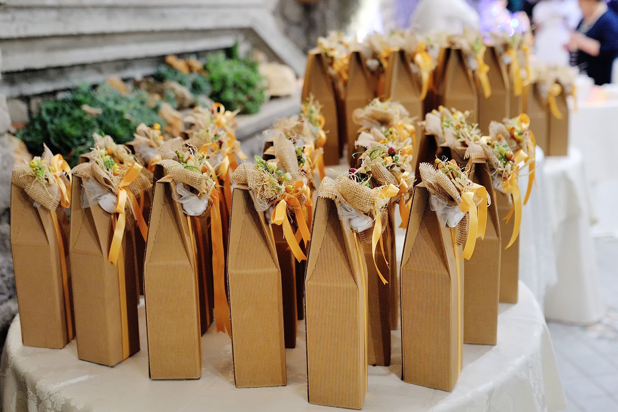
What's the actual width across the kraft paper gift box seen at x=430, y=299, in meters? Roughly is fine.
~0.1 meters

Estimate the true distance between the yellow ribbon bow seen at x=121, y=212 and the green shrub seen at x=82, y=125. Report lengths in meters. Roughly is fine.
~1.2 meters

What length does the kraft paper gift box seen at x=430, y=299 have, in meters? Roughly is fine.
~0.3 meters

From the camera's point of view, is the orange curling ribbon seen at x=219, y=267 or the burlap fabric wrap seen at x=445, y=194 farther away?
the orange curling ribbon

